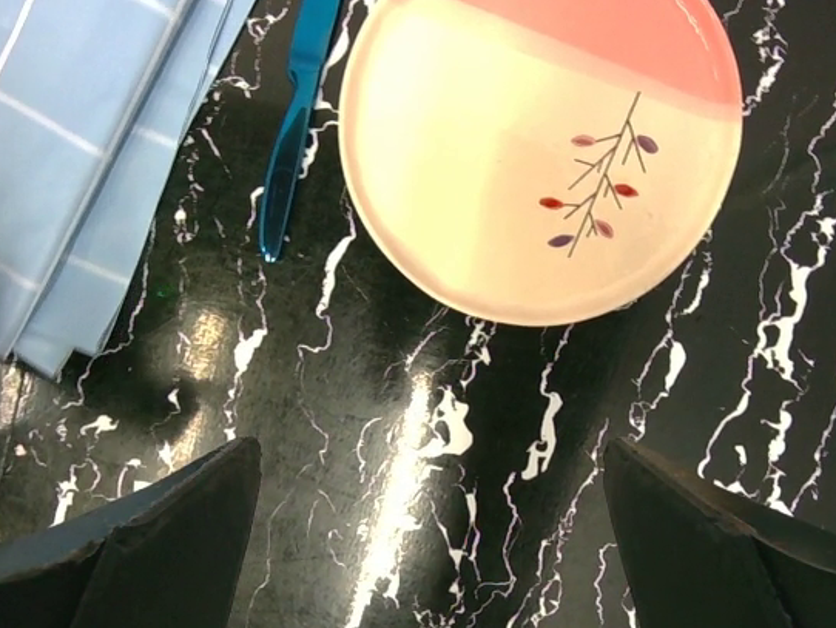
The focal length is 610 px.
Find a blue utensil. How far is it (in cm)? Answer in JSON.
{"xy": [309, 33], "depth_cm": 32.6}
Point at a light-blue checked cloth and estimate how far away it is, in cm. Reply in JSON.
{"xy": [68, 96], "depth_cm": 32.6}
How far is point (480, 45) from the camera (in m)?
0.320
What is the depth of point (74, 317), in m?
0.348
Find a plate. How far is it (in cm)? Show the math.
Pixel: (542, 145)
Edges: (343, 160), (736, 160)
Size in pixels = 736 − 343 = 393 px
Real size ≈ 20.7 cm
Distance from the camera = focal length × real size ÷ size in pixels = 610 × 20.7 ÷ 393 = 32.1 cm
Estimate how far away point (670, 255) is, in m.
0.320
